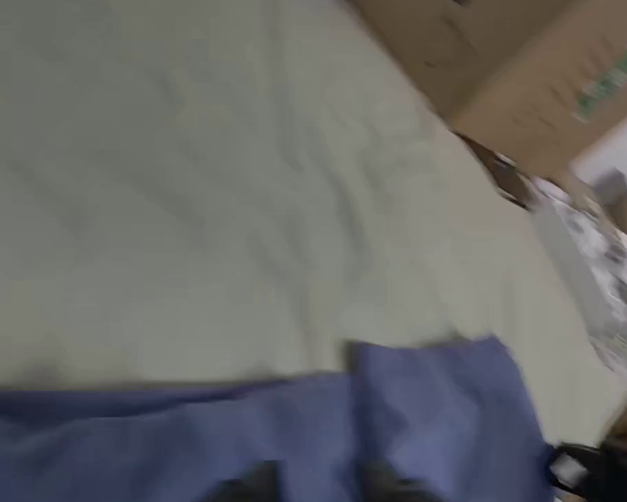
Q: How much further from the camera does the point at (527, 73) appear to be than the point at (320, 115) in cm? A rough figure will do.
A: approx. 19 cm
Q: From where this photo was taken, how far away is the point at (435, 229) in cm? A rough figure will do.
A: approx. 44 cm
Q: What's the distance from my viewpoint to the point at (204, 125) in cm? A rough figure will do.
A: approx. 31 cm
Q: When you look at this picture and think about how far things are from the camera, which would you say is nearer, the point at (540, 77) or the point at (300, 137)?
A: the point at (300, 137)
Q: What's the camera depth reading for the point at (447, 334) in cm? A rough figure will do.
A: approx. 34 cm
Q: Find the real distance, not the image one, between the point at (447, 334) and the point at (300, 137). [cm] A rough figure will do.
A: approx. 24 cm
